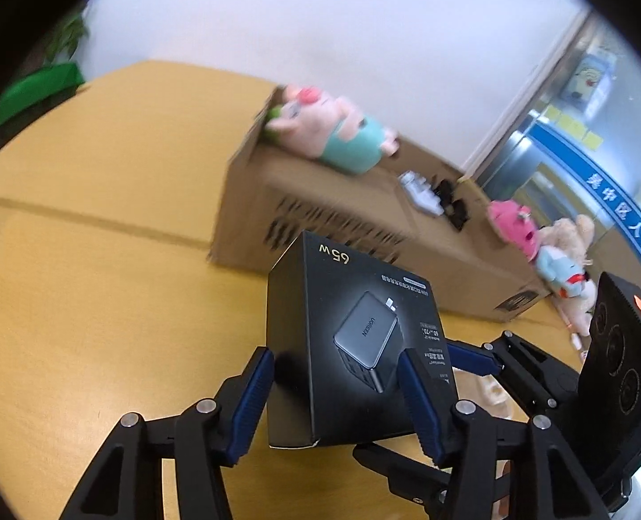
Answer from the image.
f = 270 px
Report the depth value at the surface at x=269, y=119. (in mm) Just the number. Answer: 357
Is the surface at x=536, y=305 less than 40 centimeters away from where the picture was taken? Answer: No
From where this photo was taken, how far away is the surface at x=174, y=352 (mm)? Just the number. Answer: 154
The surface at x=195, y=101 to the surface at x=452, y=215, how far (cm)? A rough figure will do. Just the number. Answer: 55
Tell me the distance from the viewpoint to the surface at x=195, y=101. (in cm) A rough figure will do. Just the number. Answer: 43
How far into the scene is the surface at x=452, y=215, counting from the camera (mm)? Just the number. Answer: 495
